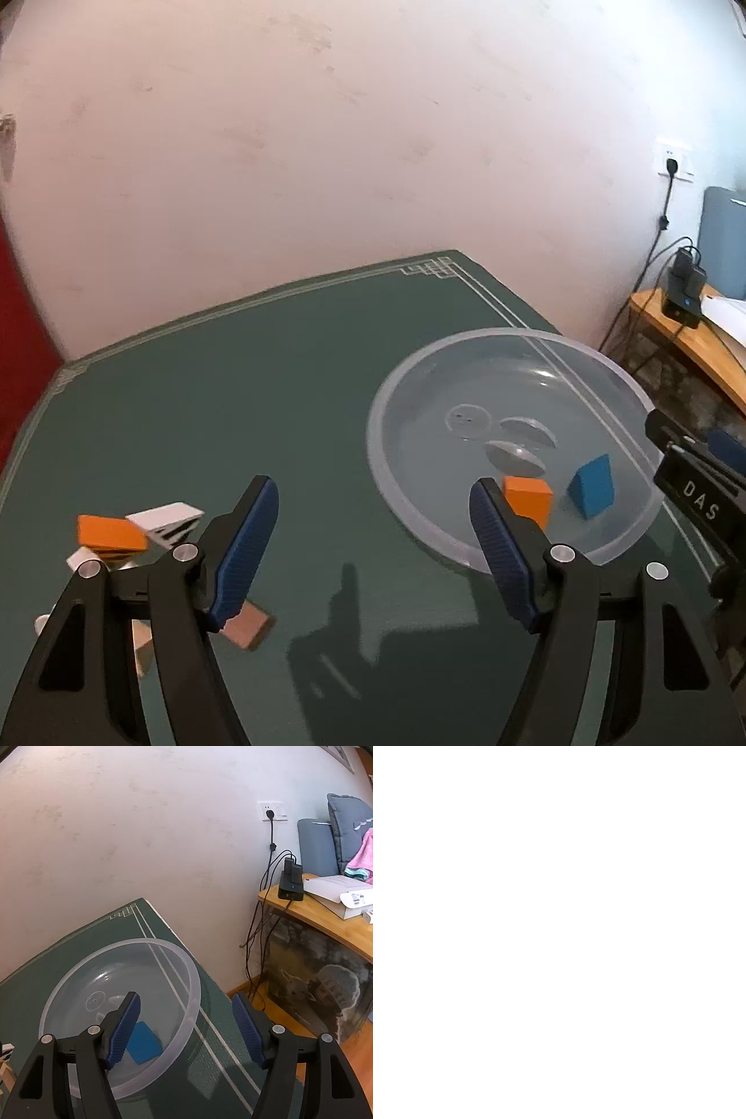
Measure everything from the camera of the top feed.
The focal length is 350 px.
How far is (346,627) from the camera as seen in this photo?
16.2cm

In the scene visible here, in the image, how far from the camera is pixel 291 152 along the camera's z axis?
432 mm

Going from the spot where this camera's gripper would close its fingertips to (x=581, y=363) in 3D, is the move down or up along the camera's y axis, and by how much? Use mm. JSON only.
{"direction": "up", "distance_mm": 50}

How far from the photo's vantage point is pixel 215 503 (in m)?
0.240

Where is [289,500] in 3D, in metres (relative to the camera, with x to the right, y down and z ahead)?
(-0.060, 0.091, 0.238)

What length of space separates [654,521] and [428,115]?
56.3cm

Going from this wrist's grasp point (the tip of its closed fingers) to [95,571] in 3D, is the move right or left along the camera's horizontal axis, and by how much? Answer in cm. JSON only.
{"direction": "left", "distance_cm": 6.5}

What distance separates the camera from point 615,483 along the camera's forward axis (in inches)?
7.95

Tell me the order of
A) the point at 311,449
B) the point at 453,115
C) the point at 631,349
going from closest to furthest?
the point at 311,449
the point at 453,115
the point at 631,349

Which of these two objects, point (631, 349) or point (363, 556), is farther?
point (631, 349)

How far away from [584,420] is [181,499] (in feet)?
1.111

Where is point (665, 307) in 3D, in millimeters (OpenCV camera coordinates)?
(575, -138, 509)

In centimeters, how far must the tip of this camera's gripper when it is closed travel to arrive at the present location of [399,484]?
8.1

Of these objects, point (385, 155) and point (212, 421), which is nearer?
point (212, 421)

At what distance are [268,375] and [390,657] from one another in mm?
283

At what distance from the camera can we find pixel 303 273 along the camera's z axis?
54.2 cm

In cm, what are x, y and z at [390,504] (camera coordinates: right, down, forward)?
(1.0, 7.5, 19.2)

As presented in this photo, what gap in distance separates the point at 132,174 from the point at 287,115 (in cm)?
25.5

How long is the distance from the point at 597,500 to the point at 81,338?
79.6 centimetres

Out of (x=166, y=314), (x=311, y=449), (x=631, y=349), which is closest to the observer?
(x=311, y=449)

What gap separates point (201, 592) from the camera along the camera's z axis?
59 mm

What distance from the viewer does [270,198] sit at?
0.466 metres

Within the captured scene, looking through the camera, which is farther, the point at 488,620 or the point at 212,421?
the point at 212,421

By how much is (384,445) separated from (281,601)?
121 mm

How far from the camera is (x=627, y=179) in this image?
50.3 cm

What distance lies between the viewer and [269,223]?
486 mm

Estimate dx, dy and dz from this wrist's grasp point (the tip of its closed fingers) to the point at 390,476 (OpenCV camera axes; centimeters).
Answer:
(1.1, 2.2, 7.6)
